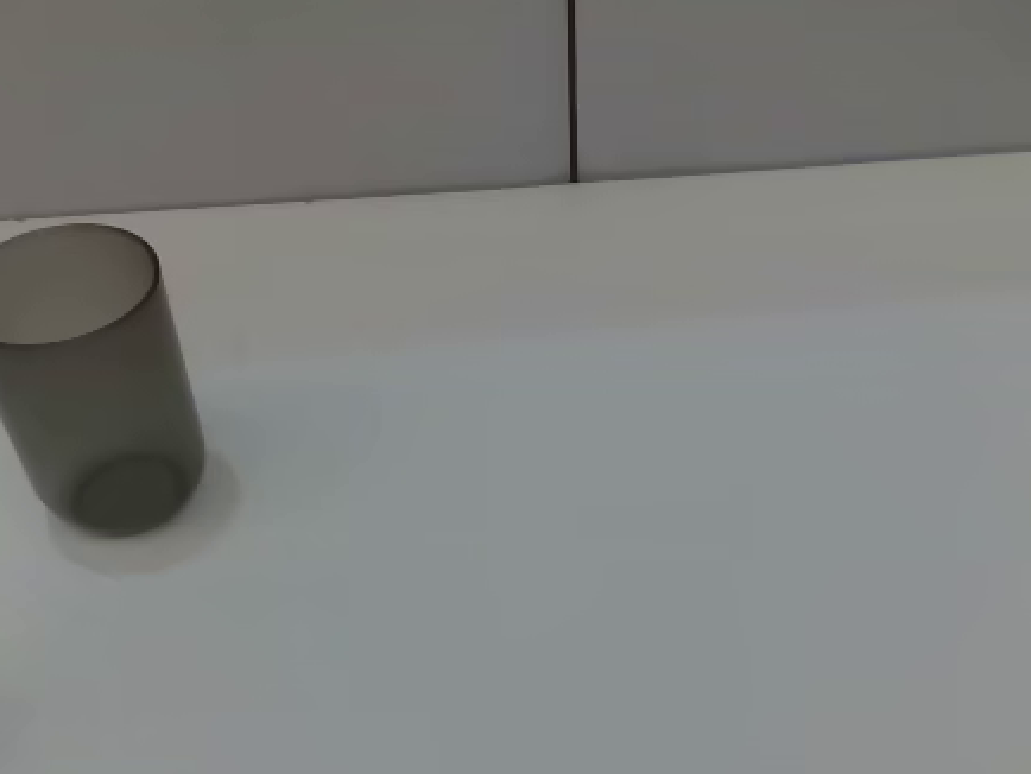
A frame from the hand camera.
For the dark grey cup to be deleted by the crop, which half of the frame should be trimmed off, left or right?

left

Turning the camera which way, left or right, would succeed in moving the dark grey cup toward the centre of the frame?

left

